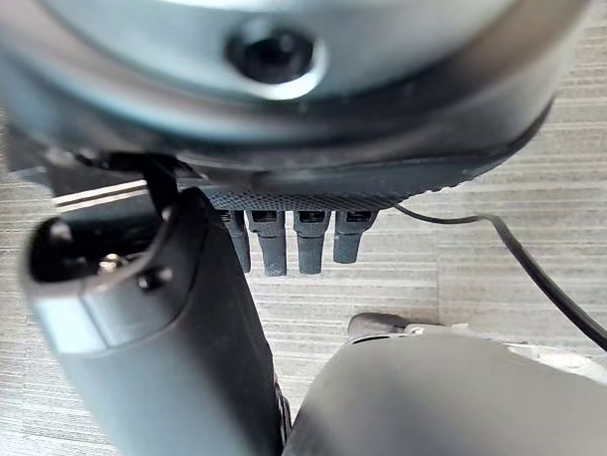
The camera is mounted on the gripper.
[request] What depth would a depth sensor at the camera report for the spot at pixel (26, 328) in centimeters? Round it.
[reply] 82 centimeters
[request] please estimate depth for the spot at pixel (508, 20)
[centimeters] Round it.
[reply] 4 centimeters
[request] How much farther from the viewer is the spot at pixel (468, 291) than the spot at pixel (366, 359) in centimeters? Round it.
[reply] 51 centimeters
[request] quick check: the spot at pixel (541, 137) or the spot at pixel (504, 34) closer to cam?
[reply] The spot at pixel (504, 34)
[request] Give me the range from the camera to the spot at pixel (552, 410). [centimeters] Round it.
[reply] 9 centimeters
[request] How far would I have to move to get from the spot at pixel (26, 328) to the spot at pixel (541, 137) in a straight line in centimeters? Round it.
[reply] 134 centimeters
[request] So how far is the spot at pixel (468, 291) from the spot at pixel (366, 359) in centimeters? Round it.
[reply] 60 centimeters
